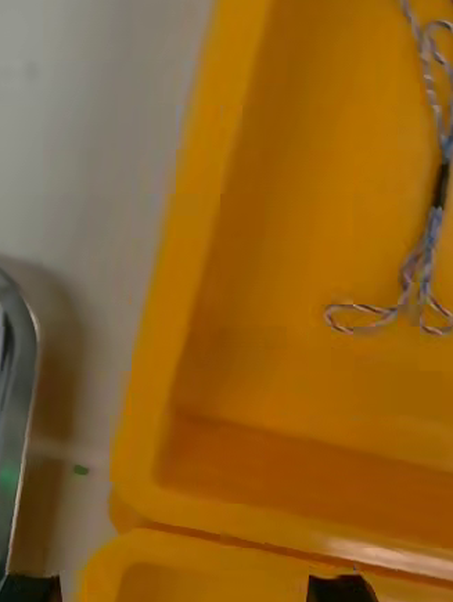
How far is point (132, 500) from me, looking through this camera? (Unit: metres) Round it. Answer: Approx. 0.20 metres.
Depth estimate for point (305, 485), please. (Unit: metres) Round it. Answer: Approx. 0.24 metres.
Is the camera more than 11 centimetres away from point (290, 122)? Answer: Yes.
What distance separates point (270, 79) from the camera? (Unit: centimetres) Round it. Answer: Approx. 23 centimetres.
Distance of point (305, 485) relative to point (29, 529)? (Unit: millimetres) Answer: Approx. 151 millimetres.
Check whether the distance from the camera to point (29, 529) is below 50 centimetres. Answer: Yes.
